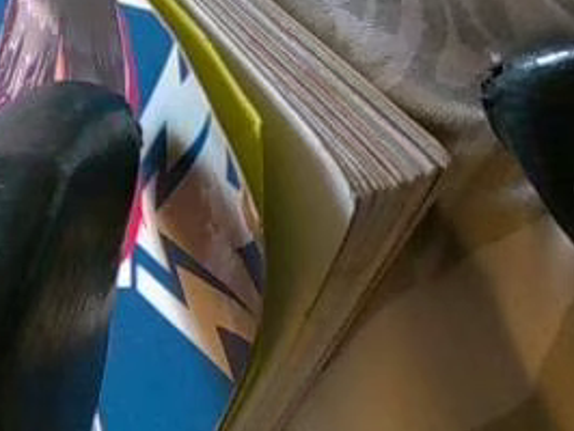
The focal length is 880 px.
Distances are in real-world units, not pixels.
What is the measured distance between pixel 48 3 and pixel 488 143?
68mm

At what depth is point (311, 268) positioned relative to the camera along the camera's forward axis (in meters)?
0.09

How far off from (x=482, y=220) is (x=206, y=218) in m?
0.03

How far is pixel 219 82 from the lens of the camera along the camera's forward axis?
0.09 metres

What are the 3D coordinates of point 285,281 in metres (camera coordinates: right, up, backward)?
(0.000, -0.007, -0.090)

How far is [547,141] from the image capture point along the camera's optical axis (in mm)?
90

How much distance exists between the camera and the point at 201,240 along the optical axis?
0.10m

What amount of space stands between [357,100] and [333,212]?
0.02m

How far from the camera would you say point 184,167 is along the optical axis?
0.323 feet

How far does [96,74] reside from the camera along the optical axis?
0.377ft

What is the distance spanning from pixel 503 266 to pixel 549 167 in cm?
1.2

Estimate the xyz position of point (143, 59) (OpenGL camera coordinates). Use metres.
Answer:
(-0.017, 0.019, -0.104)

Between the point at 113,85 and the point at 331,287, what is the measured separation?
0.134 ft

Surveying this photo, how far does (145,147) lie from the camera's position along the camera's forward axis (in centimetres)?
10.5

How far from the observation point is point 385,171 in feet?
0.29

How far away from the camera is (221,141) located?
0.304ft

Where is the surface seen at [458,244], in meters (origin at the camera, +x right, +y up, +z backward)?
(0.020, -0.003, -0.099)

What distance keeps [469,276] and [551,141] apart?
0.060 feet
